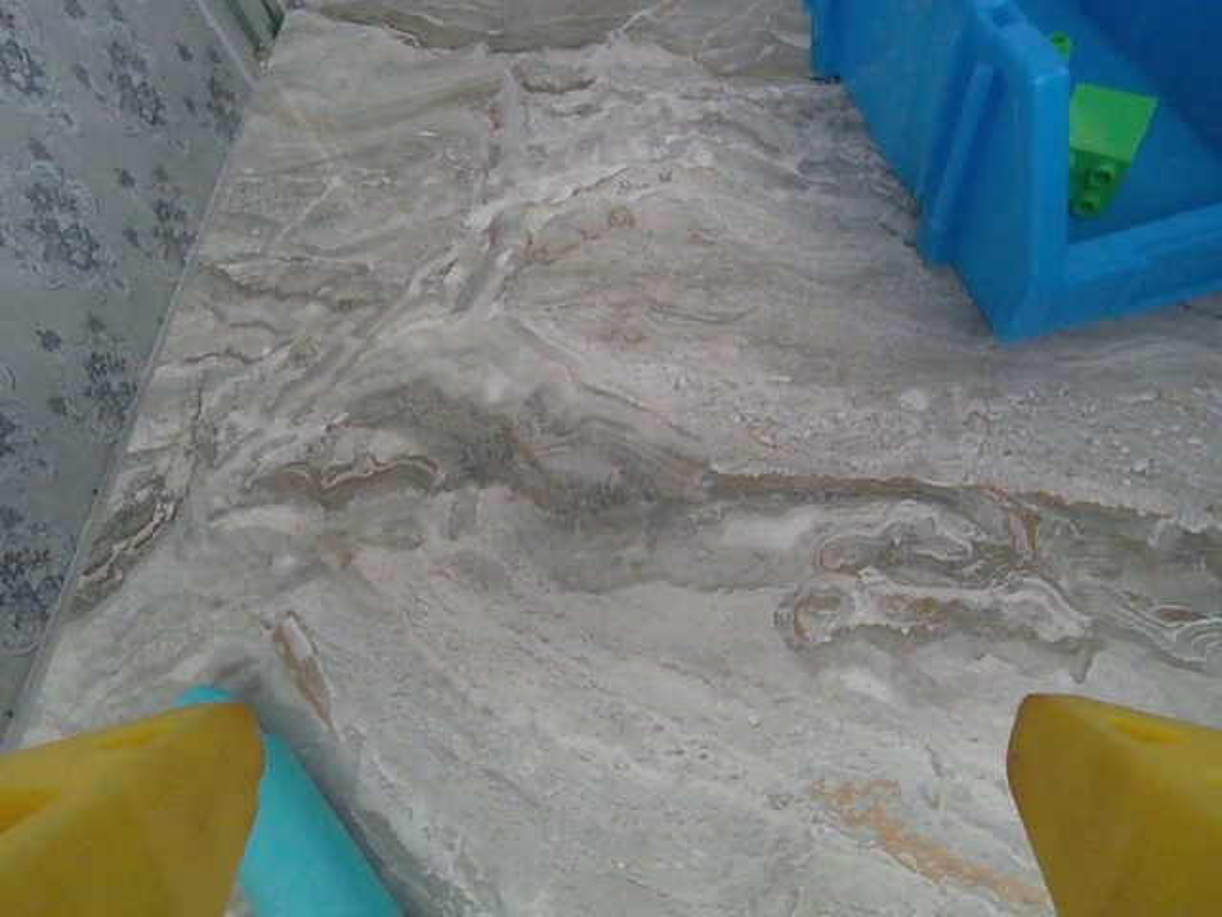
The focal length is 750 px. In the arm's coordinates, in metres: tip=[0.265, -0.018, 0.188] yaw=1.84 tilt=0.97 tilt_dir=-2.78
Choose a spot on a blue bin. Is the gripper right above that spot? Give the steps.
Blue bin: at (961, 85)
Going straight down, the gripper lands at: (706, 831)
Offset right in the picture ≈ 0.104 m
Offset up in the picture ≈ 0.220 m
Picture right, in the arm's axes = (cos(yaw), sin(yaw)) = (cos(1.84), sin(1.84)) = (-0.266, 0.964)
Picture up, in the arm's axes = (-sin(yaw), cos(yaw)) = (-0.964, -0.266)
Move = offset right × picture right + offset up × picture up = 0.104 × (-0.266, 0.964) + 0.220 × (-0.964, -0.266) = (-0.240, 0.042) m
New position = tip + move = (0.265, -0.018) + (-0.240, 0.042) = (0.025, 0.024) m
Distance to move = √((-0.240)² + 0.042²) = 0.244 m
Lined up (within 0.02 m)? 0.244 ≥ 0.02, so no
